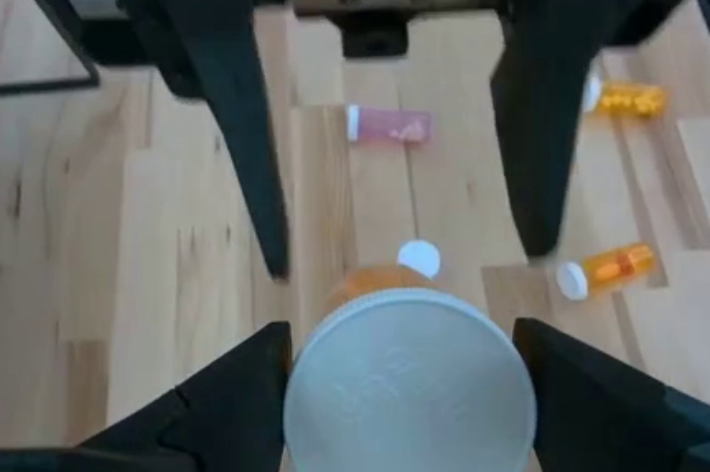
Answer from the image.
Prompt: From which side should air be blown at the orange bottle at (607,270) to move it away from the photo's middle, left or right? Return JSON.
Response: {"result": "left"}

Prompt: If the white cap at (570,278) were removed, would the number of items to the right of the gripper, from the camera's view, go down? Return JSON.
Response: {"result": "yes"}

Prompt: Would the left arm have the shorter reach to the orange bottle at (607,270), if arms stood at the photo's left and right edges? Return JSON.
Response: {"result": "no"}

